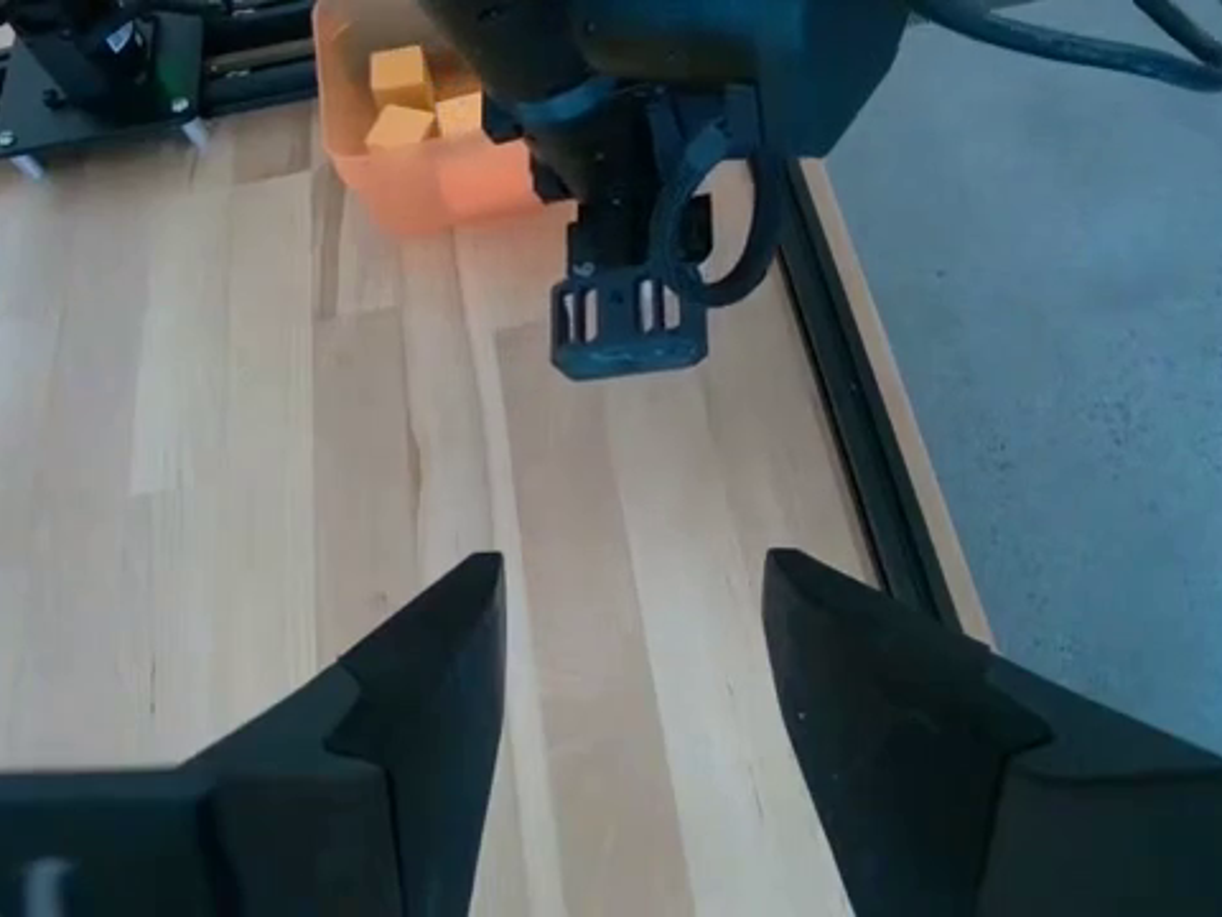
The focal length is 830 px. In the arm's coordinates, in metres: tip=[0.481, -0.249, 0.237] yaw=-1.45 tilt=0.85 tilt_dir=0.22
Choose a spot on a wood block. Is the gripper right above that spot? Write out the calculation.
Wood block: pixel (395, 136)
Going straight down, the gripper lands at: (647, 789)
Gap right in the picture ~ -0.118 m
Gap up in the picture ~ 0.320 m
Picture right, in the arm's axes = (cos(yaw), sin(yaw)) = (cos(-1.45), sin(-1.45)) = (0.121, -0.993)
Picture up, in the arm's axes = (-sin(yaw), cos(yaw)) = (0.993, 0.121)
Move = gap right * picture right + gap up * picture up = -0.118 * (0.121, -0.993) + 0.320 * (0.993, 0.121) = (0.303, 0.156) m
Goal = tip + move = (0.481, -0.249) + (0.303, 0.156) = (0.784, -0.093) m
Length of the move = sqrt(0.303**2 + 0.156**2) = 0.341 m
Lined up (within 0.02 m)? 0.341 >= 0.02, so no
